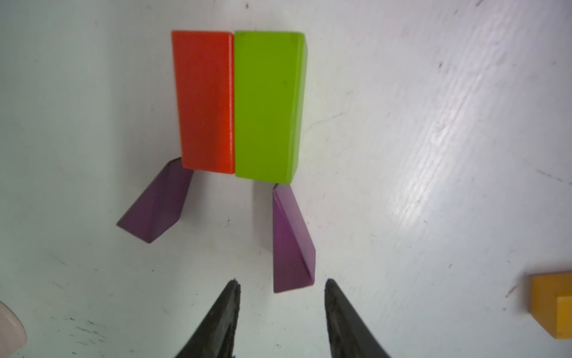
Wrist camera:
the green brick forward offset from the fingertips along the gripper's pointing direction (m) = 0.031
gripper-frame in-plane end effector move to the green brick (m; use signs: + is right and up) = -0.005, 0.092
